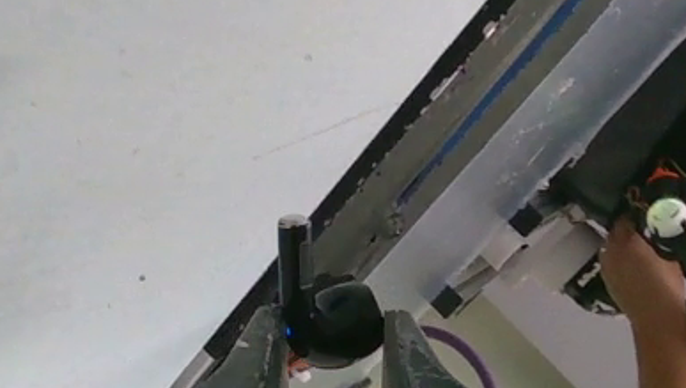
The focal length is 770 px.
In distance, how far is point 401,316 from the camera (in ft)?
0.42

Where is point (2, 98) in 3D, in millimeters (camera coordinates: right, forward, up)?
(-52, 118, 15)

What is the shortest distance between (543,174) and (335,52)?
21.79 inches

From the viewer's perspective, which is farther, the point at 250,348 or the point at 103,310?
the point at 103,310

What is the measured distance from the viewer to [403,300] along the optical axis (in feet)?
2.14

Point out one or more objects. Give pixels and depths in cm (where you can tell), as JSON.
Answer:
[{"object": "black stemmed earbud", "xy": [337, 316], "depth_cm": 13.4}, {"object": "metal rail", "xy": [584, 66]}]

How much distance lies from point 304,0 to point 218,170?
5.2 centimetres

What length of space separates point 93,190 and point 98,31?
0.04 meters

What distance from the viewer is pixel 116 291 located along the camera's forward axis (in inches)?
8.04

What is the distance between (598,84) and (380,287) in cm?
20.7

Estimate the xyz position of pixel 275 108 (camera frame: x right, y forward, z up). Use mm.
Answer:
(-17, 194, 21)

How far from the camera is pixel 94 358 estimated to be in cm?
22.7

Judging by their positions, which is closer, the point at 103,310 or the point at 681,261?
the point at 103,310

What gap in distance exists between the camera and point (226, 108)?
0.573 feet

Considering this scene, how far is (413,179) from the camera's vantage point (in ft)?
1.13

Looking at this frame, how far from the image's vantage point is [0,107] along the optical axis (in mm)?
120

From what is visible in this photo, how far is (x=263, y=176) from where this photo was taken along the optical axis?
0.22 meters

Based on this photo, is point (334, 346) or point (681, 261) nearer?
point (334, 346)
